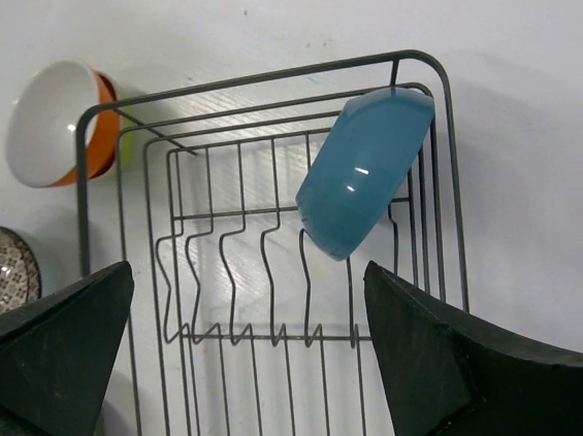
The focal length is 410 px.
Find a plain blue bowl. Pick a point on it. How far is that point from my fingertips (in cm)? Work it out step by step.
Where the fingertips would meet: pixel (246, 273), depth ≈ 14.9 cm
Plain blue bowl: pixel (370, 147), depth ≈ 21.2 cm
Forward = object depth - fingertip depth = 21.2 - 14.9 = 6.3 cm
Right of the fingertips ≈ 6.2 cm
Down from the fingertips ≈ -5.7 cm
Total distance = sqrt(forward^2 + right^2 + down^2) = sqrt(6.3^2 + 6.2^2 + (-5.7)^2) = 10.5 cm
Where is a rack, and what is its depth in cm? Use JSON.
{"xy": [269, 379], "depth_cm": 37.1}
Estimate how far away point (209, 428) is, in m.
0.395
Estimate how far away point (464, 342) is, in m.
0.078
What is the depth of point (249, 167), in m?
0.369
